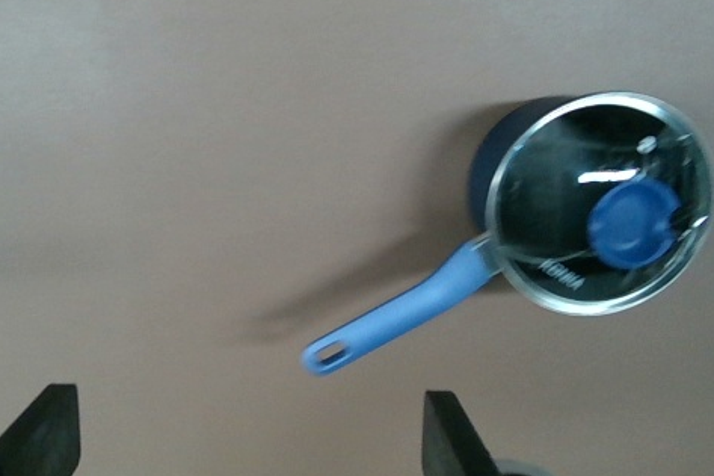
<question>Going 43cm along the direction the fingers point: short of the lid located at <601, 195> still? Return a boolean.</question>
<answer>False</answer>
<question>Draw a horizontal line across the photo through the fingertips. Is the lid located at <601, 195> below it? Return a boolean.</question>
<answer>False.</answer>
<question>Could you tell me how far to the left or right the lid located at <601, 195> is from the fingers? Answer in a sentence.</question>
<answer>To be in line with the lid located at <601, 195>, the fingertips should slide 9.5in right.</answer>
